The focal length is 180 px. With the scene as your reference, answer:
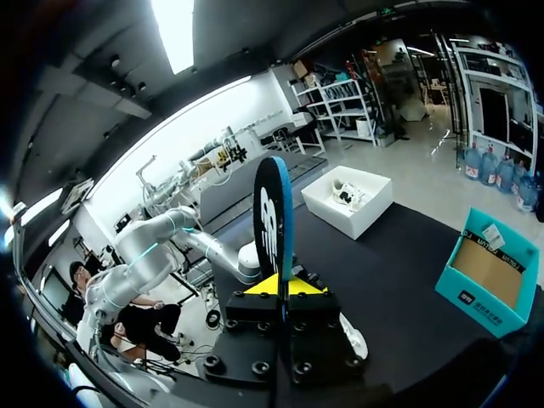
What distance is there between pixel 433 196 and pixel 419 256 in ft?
5.526

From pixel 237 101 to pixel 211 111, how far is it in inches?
29.94

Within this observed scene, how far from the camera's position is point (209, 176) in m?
4.246

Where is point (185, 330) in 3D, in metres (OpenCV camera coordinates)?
(-1.154, 1.421, 1.500)

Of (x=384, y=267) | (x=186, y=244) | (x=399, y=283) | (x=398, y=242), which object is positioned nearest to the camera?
(x=399, y=283)

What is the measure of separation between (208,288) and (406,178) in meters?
2.990

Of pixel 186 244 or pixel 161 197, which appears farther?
pixel 161 197

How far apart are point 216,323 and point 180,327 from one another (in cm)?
63.2

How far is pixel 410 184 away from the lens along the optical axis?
6.252ft

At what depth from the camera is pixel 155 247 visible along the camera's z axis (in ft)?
1.323

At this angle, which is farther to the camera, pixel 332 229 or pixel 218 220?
pixel 218 220

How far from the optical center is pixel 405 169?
217.9 centimetres

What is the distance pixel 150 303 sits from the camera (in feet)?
3.908

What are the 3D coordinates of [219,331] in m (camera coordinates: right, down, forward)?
(-0.642, 1.216, 1.394)

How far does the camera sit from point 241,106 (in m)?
4.162

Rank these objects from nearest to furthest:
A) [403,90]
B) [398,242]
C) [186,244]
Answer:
[398,242] < [186,244] < [403,90]

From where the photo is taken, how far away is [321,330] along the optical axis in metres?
0.067

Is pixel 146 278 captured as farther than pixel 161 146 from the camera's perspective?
No

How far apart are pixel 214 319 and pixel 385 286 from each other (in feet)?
5.671

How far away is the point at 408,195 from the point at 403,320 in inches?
74.47

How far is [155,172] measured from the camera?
3.798 meters

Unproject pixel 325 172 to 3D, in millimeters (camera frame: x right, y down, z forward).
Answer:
(372, -336, 1564)

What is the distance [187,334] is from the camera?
1.440 meters
